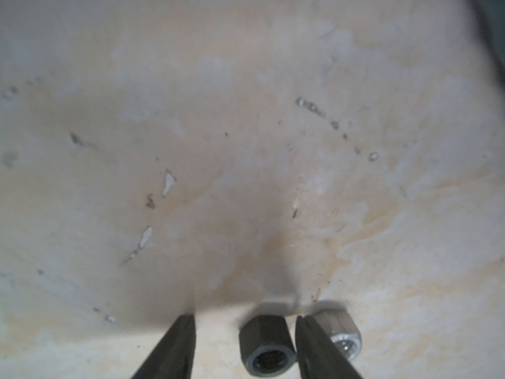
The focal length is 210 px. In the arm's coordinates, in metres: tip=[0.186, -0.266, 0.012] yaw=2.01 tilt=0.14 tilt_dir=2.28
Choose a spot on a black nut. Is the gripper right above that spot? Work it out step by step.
Black nut: pixel (266, 345)
Going straight down, the gripper lands at: (238, 316)
Offset right in the image ≈ 0.010 m
Offset up in the image ≈ 0.000 m
Image right, in the arm's axes = (cos(yaw), sin(yaw)) = (cos(2.01), sin(2.01)) = (-0.425, 0.905)
Image up, in the arm's axes = (-sin(yaw), cos(yaw)) = (-0.905, -0.425)
Move = offset right * image right + offset up * image up = 0.010 * (-0.425, 0.905) + 0.000 * (-0.905, -0.425) = (-0.004, 0.009) m
Goal = tip + move = (0.186, -0.266) + (-0.004, 0.009) = (0.182, -0.257) m
Length of the move = sqrt((-0.004)^2 + 0.009^2) = 0.010 m
Lined up (within 0.02 m)? 0.010 < 0.02, so yes
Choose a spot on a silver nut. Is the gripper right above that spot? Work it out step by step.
Silver nut: pixel (344, 335)
Going straight down, the gripper lands at: (238, 316)
Offset right in the image ≈ 0.048 m
Offset up in the image ≈ -0.007 m
Image right, in the arm's axes = (cos(yaw), sin(yaw)) = (cos(2.01), sin(2.01)) = (-0.425, 0.905)
Image up, in the arm's axes = (-sin(yaw), cos(yaw)) = (-0.905, -0.425)
Move = offset right * image right + offset up * image up = 0.048 * (-0.425, 0.905) + (-0.007) * (-0.905, -0.425) = (-0.014, 0.046) m
Goal = tip + move = (0.186, -0.266) + (-0.014, 0.046) = (0.172, -0.220) m
Length of the move = sqrt((-0.014)^2 + 0.046^2) = 0.048 m
Lined up (within 0.02 m)? 0.048 >= 0.02, so no
